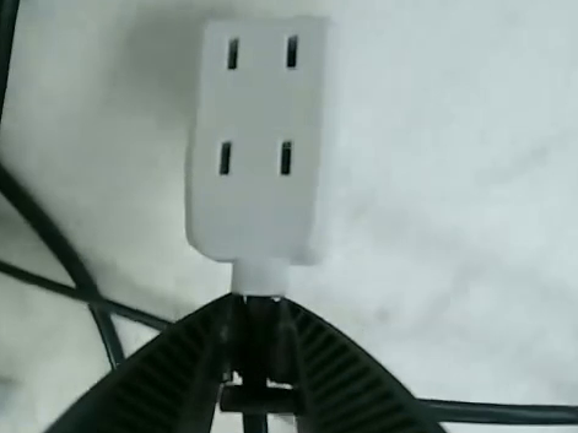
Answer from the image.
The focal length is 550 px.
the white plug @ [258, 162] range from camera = 13.2 centimeters
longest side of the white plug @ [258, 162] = 6.7 centimeters
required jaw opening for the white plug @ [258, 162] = 3.4 centimeters
